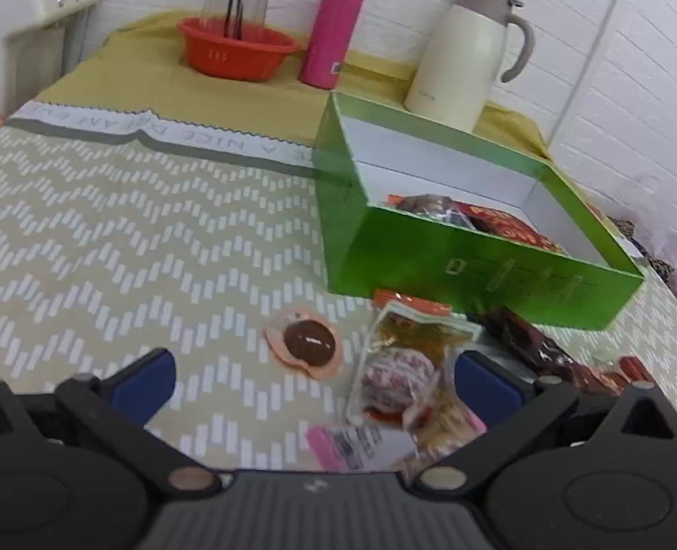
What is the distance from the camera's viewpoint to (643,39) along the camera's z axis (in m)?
0.675

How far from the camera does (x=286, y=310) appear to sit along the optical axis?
249 mm

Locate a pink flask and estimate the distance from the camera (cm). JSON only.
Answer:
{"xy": [332, 30], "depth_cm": 56.6}

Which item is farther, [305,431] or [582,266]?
[582,266]

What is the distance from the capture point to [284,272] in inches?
10.72

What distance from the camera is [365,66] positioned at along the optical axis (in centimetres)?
68.3

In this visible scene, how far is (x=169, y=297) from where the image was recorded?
0.224 m

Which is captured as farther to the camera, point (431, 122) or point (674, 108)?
point (674, 108)

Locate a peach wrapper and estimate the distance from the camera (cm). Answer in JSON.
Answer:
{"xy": [309, 341], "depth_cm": 22.5}

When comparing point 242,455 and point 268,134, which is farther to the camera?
point 268,134

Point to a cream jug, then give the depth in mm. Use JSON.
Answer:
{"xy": [464, 58], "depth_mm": 595}

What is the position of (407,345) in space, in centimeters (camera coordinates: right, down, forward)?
(3.8, 3.9, 23.1)

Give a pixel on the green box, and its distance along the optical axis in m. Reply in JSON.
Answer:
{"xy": [478, 262], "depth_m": 0.267}

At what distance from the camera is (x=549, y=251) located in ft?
0.882

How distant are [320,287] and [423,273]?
66 mm

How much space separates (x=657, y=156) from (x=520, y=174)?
80.3 cm

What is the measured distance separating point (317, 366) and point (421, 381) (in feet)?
0.186

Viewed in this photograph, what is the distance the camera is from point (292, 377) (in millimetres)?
216

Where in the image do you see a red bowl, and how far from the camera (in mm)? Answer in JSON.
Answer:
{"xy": [236, 49], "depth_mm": 486}

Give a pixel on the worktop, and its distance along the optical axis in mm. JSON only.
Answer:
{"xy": [86, 235], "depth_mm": 235}

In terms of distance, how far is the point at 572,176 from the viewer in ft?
2.968

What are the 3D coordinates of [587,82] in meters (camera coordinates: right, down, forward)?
(0.544, -0.403, 0.744)

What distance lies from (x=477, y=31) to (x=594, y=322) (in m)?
0.481
